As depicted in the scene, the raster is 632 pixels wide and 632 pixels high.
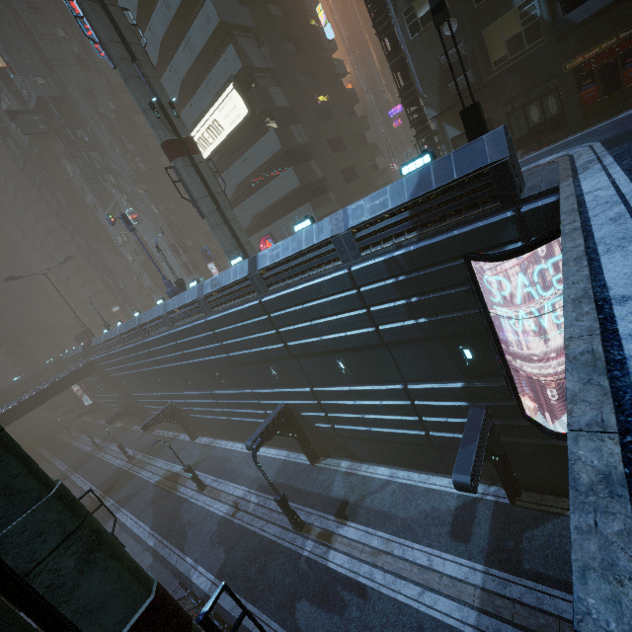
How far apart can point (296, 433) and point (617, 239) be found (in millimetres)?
19633

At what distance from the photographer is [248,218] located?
30219mm

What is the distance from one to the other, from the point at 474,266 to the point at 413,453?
37.1 feet

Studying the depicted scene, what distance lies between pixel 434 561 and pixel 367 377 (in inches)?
311

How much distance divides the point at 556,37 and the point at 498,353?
14.7 meters

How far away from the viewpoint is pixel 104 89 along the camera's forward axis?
144 feet

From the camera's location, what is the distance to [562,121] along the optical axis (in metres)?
16.7

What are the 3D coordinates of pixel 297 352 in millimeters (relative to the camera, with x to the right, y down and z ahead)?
(-1002, 1976, 17328)

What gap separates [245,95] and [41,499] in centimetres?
2715

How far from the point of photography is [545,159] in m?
12.6

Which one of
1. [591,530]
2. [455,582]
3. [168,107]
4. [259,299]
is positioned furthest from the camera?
[168,107]

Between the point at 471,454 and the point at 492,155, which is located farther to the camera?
the point at 471,454

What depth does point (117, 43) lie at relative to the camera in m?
17.5

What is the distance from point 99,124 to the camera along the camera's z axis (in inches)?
1622

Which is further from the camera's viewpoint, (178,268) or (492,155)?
(178,268)

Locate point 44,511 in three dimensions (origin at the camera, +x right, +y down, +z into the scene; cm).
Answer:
(-383, 276, 446)

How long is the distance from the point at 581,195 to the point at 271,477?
2299 centimetres

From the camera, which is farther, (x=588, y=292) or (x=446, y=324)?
(x=446, y=324)

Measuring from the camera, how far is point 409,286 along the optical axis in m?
11.8

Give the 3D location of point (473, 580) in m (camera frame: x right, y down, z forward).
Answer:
(5.94, 9.97, 11.92)

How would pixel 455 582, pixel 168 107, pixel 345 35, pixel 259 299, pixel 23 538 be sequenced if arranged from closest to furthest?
pixel 23 538, pixel 455 582, pixel 259 299, pixel 168 107, pixel 345 35

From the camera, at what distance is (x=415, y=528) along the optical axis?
14.6 m

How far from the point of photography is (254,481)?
2309 centimetres
